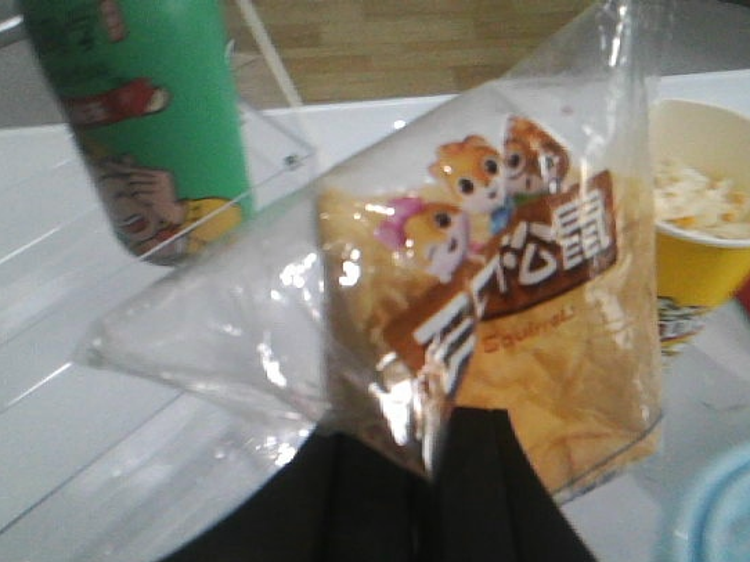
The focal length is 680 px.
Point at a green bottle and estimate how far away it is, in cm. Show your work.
Pixel: (136, 69)
Edge pixels: (75, 135), (237, 106)
Size in pixels = √((237 - 75)² + (135 - 106)²) = 165 px
Actual size ≈ 6.0 cm
Depth = focal length × actual size / size in pixels = 680 × 6.0 / 165 = 24.7 cm
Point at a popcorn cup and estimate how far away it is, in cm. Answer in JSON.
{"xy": [702, 269], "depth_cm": 37.6}
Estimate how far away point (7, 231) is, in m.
0.59
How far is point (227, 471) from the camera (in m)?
0.45
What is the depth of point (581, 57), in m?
0.16
